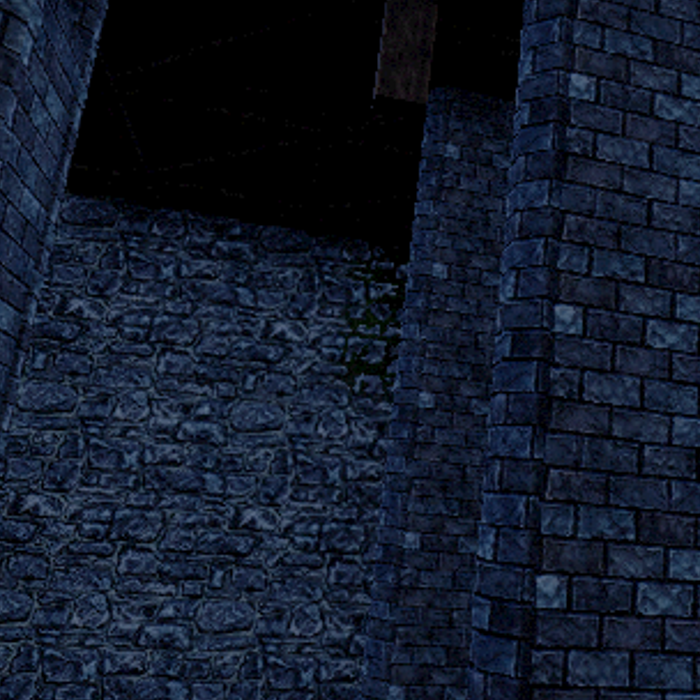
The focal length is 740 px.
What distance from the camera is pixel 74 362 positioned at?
45.8 feet

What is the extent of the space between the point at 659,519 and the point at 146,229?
484 inches

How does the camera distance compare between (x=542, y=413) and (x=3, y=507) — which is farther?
(x=3, y=507)

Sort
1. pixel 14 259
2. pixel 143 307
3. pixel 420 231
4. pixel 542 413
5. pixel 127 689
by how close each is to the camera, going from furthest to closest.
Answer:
pixel 143 307, pixel 127 689, pixel 420 231, pixel 14 259, pixel 542 413

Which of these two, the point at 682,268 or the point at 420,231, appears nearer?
the point at 682,268

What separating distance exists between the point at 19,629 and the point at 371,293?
26.8 feet

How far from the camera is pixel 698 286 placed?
13.8 feet

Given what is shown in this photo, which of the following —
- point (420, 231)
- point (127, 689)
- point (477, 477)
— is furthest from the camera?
point (127, 689)

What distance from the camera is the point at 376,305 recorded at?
48.0ft

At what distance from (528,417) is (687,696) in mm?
1726

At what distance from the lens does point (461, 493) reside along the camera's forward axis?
794cm

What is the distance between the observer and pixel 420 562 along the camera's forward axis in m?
7.78

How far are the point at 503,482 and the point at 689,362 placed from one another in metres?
1.34

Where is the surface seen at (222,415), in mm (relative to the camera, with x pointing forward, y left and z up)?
(14003, 2181, -1181)

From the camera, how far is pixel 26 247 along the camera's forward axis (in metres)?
5.36

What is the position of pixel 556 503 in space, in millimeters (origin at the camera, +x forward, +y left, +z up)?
(3898, -1141, -835)

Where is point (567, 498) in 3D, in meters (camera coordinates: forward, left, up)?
(3.91, -1.21, -0.81)

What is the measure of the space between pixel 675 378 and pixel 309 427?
10.4 meters

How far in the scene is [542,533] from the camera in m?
3.86

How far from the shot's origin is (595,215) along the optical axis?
13.9 feet

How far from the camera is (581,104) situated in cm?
436

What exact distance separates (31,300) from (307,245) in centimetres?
946

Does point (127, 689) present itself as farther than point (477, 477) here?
Yes
